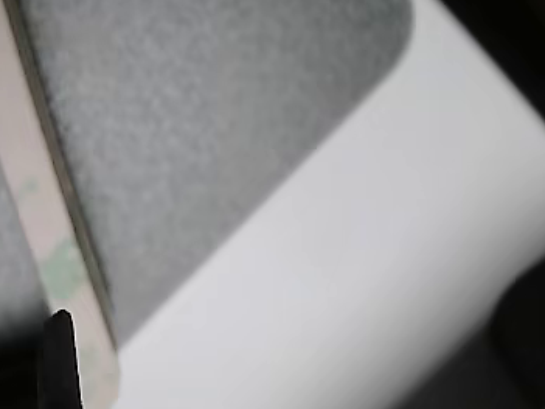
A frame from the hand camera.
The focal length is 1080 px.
Query: I'd like the distance from the camera to the spot at x=48, y=101. Report lengths in centimeters. Number only.
Result: 24.0
Query: So how far away from us is the spot at x=444, y=48 in this picture? Report lengths in centimeters. Number only.
Result: 25.7
Query: Estimate the real-world distance between the spot at x=486, y=226 and the spot at x=48, y=101. Report lengths in centimeters. Number only.
Result: 12.2
Query: Depth of the spot at x=185, y=330 from the viewer? Report lengths in centimeters. Number only.
Result: 27.9
Query: From this vantage point, how far off is the spot at x=0, y=336? Report lengths in centimeters. Number only.
Result: 26.3
